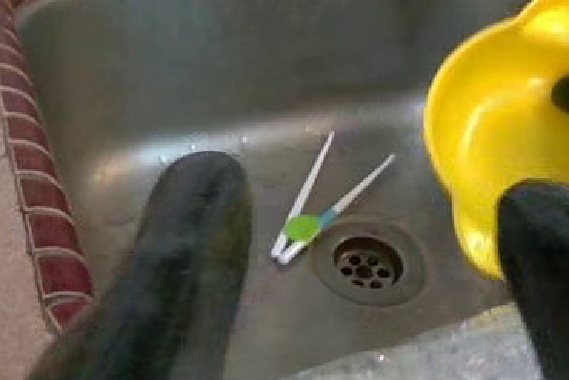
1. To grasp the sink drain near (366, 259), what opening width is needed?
0.08 m
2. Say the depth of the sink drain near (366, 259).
0.44 m
